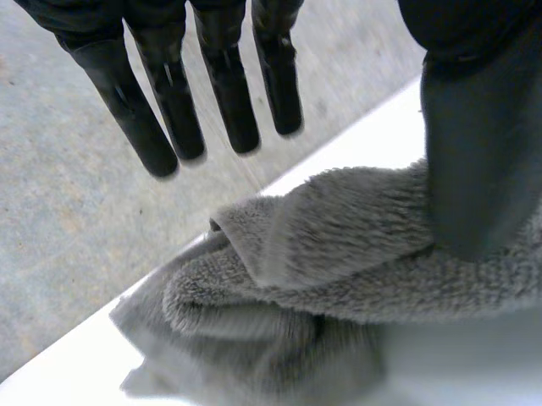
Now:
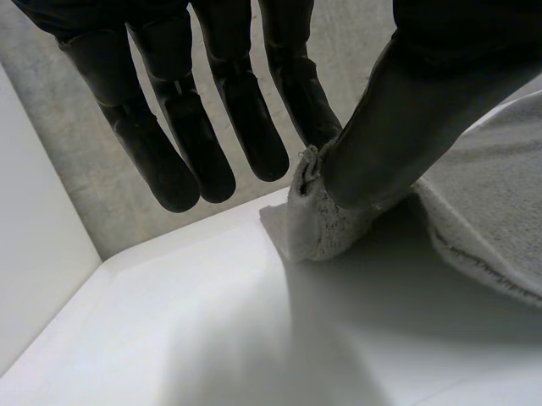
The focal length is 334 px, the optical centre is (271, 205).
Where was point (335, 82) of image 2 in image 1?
[207, 127]
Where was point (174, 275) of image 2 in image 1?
out of view
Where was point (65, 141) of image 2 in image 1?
out of view
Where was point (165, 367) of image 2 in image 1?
out of view
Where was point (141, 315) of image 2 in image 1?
out of view
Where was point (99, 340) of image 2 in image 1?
out of view
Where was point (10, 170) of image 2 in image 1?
out of view
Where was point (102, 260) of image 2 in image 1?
out of view
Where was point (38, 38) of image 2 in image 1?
out of view
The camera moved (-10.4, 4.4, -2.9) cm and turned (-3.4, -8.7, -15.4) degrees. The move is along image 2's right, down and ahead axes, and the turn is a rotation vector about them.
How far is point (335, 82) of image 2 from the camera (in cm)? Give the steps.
Match in image 1: (207, 127)
Lens distortion: small
Corrected for the turn = (207, 127) rotated by (3.4, 8.7, 15.4) degrees = (283, 100)
Shift in x = 283 − 335 = -52 px
Pixels from centre = 283 − 271 = 12 px
Depth = (focal length × move right − pixels from centre × move ahead) ÷ shift = (334 × (-10.4) − 12 × (-2.9)) ÷ (-52) = (-3473.6 − (-34.8)) ÷ (-52) = -3438.8 ÷ (-52) = 66.1 cm
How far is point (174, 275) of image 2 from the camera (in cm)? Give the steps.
Match in image 1: out of view, so can't triangulate
Estimated depth ≈ 39.6 cm
